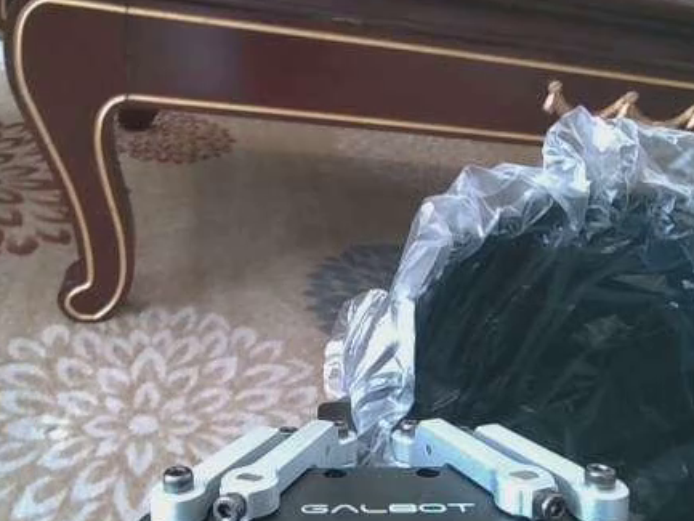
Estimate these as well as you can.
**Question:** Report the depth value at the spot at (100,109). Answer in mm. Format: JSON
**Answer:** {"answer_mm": 689}

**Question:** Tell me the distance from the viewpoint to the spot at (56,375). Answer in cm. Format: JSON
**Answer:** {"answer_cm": 74.2}

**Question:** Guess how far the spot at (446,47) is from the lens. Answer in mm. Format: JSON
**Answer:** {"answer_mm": 728}

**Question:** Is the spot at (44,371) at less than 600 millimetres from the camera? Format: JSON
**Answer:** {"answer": false}

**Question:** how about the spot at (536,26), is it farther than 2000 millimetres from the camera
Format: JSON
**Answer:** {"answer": false}

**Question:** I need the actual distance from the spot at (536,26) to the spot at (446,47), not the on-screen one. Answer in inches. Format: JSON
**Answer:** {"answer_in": 4.2}

